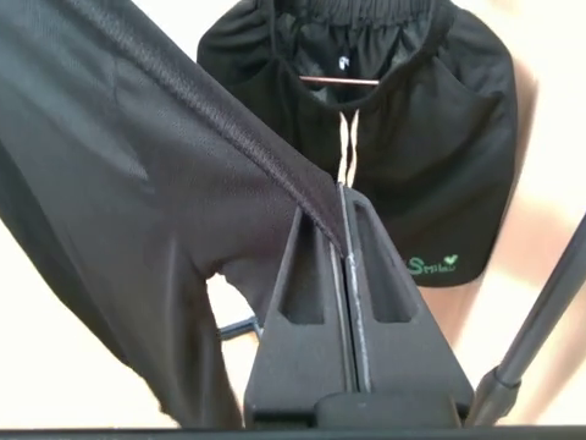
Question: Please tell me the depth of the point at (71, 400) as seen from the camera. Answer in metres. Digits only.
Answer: 1.054

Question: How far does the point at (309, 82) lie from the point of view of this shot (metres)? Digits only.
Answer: 0.530

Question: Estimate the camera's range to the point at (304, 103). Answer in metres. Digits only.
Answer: 0.502

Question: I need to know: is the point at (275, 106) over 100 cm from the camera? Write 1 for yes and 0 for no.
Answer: 0

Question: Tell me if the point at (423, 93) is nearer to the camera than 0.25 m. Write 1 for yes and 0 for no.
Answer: 0

